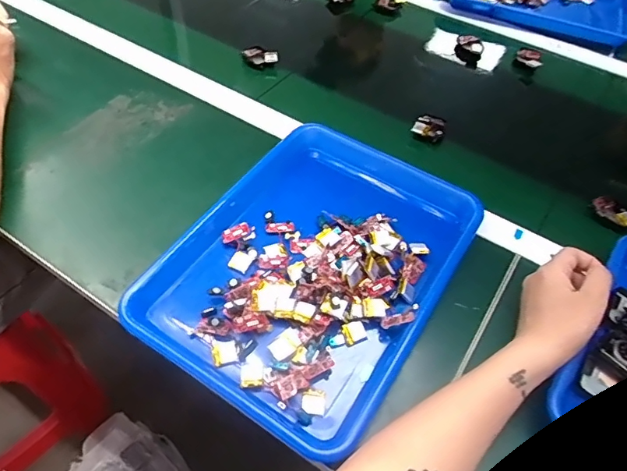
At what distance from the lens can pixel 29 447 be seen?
3.099ft

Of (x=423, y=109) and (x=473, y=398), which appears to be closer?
(x=473, y=398)

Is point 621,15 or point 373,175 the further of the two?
point 621,15

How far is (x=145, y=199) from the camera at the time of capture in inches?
22.75

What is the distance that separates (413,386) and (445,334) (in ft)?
0.206

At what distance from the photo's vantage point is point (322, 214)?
0.525 metres

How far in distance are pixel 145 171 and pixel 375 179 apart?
0.905 feet

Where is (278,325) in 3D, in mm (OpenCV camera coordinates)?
(-32, 83, 451)

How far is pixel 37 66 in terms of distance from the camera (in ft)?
2.254

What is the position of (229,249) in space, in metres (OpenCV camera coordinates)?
(-0.087, 0.014, 0.505)

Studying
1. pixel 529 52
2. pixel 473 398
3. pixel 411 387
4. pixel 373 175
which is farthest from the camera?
pixel 529 52

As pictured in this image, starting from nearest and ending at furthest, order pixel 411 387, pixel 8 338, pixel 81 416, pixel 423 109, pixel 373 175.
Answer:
pixel 411 387, pixel 373 175, pixel 8 338, pixel 81 416, pixel 423 109

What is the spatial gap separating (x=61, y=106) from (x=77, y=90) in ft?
0.123

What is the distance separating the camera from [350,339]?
0.449 metres

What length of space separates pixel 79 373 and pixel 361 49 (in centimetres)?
98.6

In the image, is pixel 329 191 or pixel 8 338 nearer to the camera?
pixel 329 191

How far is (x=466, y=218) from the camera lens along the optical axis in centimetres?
52.7

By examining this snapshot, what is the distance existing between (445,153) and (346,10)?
1.113ft

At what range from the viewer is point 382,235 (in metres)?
0.504

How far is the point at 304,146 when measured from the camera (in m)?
0.580

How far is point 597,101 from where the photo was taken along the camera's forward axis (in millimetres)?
676

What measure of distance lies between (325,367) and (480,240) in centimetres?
22.6

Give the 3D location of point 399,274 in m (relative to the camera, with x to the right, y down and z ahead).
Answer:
(0.088, 0.039, 0.492)
